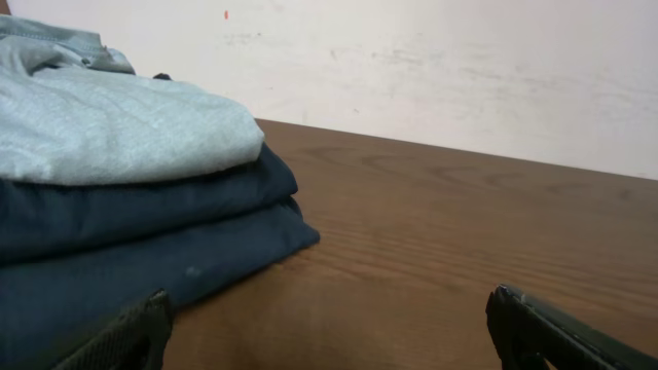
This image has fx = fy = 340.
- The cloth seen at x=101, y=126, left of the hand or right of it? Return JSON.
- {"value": "left"}
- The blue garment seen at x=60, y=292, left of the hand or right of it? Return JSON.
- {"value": "left"}
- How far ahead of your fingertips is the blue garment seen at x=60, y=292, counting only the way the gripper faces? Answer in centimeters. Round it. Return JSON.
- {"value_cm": 7}
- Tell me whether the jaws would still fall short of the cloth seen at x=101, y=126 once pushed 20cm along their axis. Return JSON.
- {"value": false}
